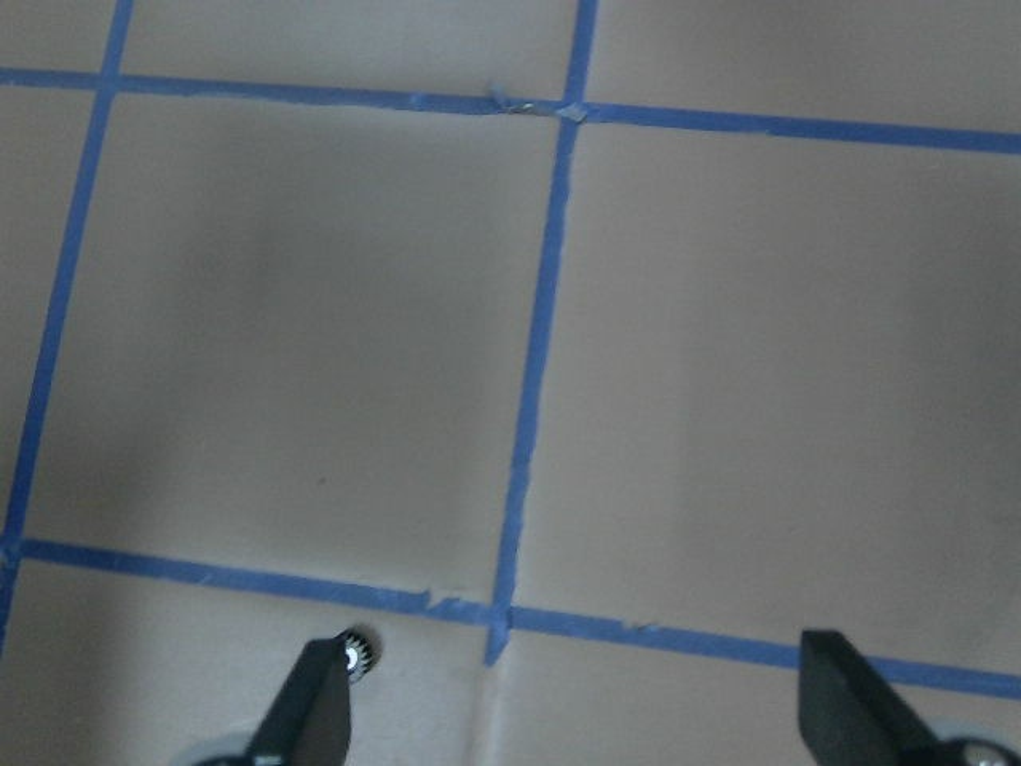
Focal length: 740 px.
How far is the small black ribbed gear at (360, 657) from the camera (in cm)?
32.9
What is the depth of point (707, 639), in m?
0.324
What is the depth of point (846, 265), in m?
0.340
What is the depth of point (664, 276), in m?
0.347
